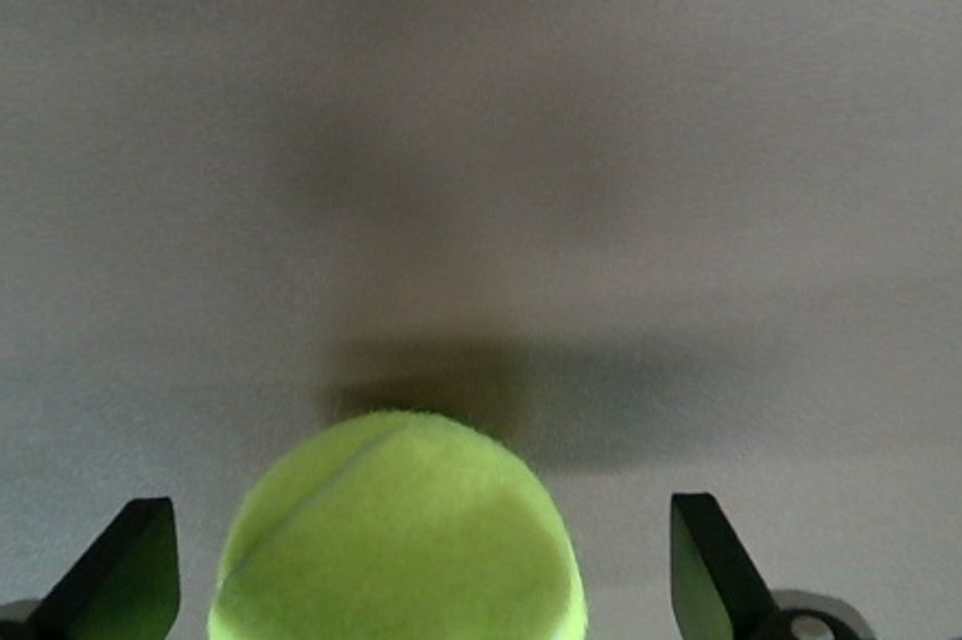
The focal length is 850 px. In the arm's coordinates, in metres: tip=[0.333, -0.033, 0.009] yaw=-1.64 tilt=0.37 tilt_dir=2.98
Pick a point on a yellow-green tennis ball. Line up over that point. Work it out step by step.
Yellow-green tennis ball: at (399, 584)
Where the gripper would land: (423, 512)
Offset right in the picture ≈ -0.002 m
Offset up in the picture ≈ 0.012 m, ignoring height (the point only appears below the landing spot because of the viewpoint)
Picture right, in the arm's axes = (cos(yaw), sin(yaw)) = (cos(-1.64), sin(-1.64)) = (-0.069, -0.998)
Picture up, in the arm's axes = (-sin(yaw), cos(yaw)) = (0.998, -0.069)
Move = offset right · picture right + offset up · picture up = -0.002 · (-0.069, -0.998) + 0.012 · (0.998, -0.069) = (0.012, 0.001) m
Goal = tip + move = (0.333, -0.033) + (0.012, 0.001) = (0.345, -0.032) m
Distance to move = √(0.012² + 0.001²) = 0.012 m
Already lined up (within 0.02 m)? 0.012 < 0.02, so yes
